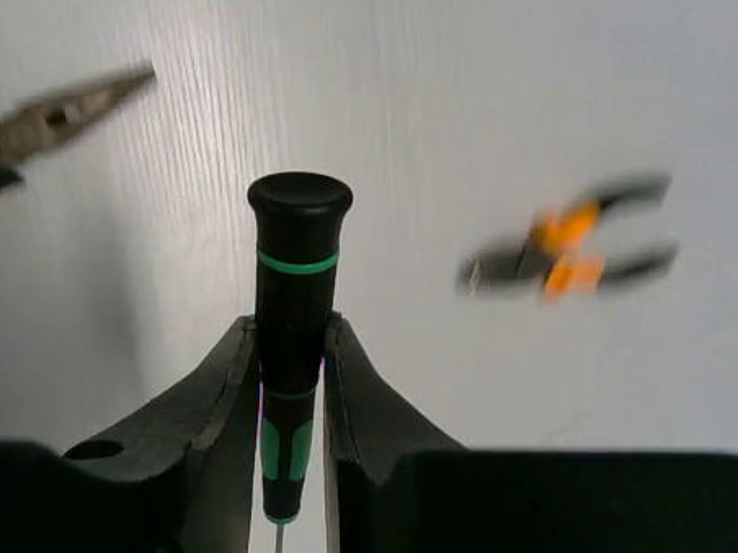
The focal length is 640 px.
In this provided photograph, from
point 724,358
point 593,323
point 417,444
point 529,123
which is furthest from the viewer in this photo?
point 724,358

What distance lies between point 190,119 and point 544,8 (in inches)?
7.94

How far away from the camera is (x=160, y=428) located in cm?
8.2

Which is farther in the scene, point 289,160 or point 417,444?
point 289,160

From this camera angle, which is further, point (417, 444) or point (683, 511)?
point (417, 444)

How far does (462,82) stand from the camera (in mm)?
332

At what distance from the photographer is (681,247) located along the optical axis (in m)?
0.407

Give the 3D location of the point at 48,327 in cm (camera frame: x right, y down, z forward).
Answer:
(-13.7, 2.2, 26.3)

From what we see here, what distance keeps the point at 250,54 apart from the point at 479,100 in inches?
4.84

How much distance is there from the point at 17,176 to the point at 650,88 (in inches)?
13.51

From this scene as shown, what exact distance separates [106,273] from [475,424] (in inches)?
8.30

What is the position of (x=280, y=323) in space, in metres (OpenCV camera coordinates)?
(-0.018, 0.010, 0.129)

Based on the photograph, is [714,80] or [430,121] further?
[714,80]

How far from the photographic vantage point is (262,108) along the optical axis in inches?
11.46

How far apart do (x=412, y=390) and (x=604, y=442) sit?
14.0 centimetres

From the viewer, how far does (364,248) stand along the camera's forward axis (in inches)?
12.59

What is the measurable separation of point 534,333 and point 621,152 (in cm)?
11.7

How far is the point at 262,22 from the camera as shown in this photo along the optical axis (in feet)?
0.939

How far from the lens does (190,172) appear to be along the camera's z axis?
0.281 meters

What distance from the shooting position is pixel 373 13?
1.010ft

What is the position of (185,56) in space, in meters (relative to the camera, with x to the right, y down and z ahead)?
(-0.081, -0.097, 0.274)

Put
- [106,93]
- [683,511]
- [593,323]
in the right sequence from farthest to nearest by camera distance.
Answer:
1. [593,323]
2. [106,93]
3. [683,511]

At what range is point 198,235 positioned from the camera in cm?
28.5
